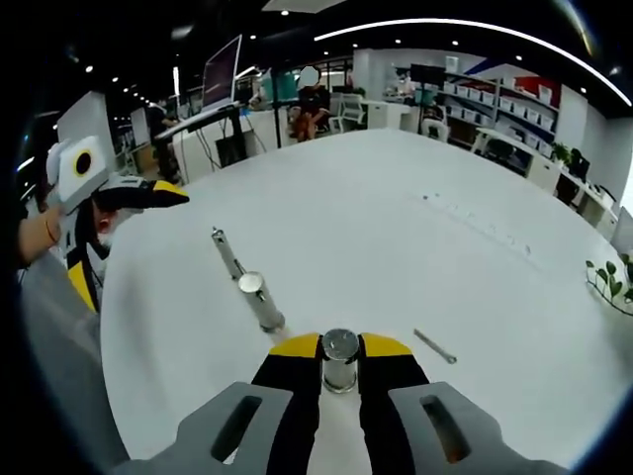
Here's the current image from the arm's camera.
(1) Which is closer: the spot at 272,156, the thin cotter pin at 433,345?
Solution: thin cotter pin at 433,345
(2) Estimate the distance between the camera and the spot at 172,256. In millimetres, please. Leave out the unit.
Solution: 254
(3) How far is the spot at 464,364 from where the picture was taken? In millimetres, please. Leave out the unit.
Solution: 138
